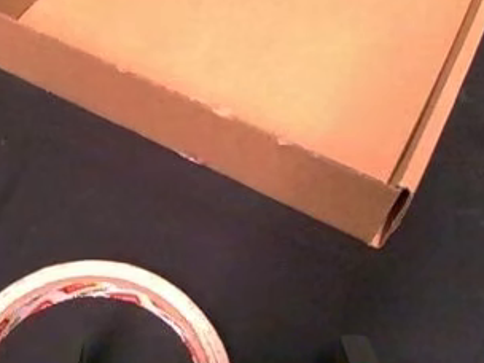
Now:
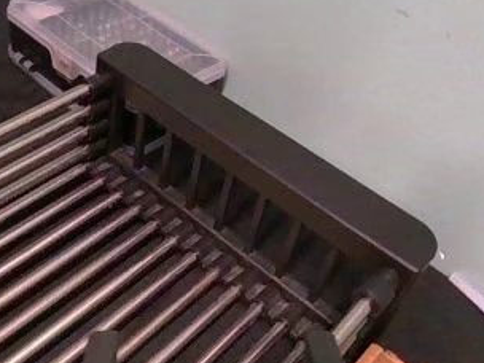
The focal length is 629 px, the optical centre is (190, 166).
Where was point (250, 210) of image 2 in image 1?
out of view
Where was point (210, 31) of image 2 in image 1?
out of view
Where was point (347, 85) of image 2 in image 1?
out of view
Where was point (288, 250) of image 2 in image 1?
out of view
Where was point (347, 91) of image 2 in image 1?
out of view
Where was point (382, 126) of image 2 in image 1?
out of view
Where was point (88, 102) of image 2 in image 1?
out of view
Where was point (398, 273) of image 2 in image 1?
out of view
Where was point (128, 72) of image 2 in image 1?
out of view
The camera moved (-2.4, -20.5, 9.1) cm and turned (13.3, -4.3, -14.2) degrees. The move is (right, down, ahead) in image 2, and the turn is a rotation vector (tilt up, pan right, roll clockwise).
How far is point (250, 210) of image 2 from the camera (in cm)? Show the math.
Match in image 1: out of view, so can't triangulate
Depth ≈ 35.8 cm
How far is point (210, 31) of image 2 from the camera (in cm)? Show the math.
Match in image 1: out of view, so can't triangulate
Depth ≈ 45.6 cm
